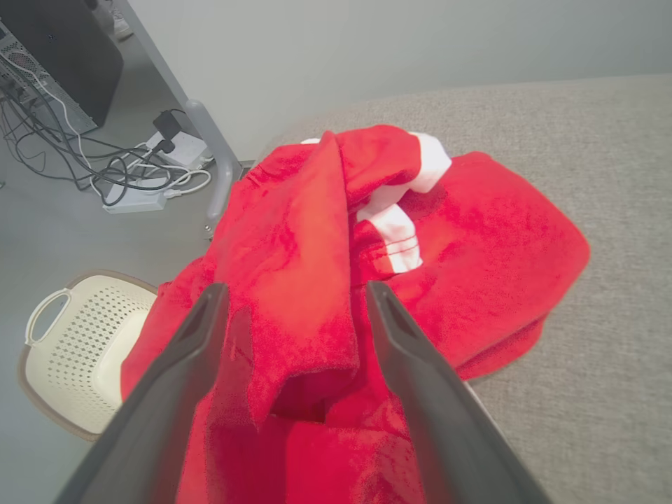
Depth comparison of the cream perforated basket at (79, 343) and the garment at (472, 230): the farther is the cream perforated basket.
Looking through the camera, the power strip at (136, 196) is about 91 cm away.
The actual distance between the garment at (472, 230) and the cream perforated basket at (79, 343) is close to 75 cm.
In this image, the depth of the surface at (253, 474) is roughly 10 cm.
Looking through the camera, the surface at (339, 383) is about 13 cm away.
The photo places the surface at (515, 188) at a depth of 19 cm.
Relative to the camera, the surface at (113, 66) sits at a depth of 138 cm.
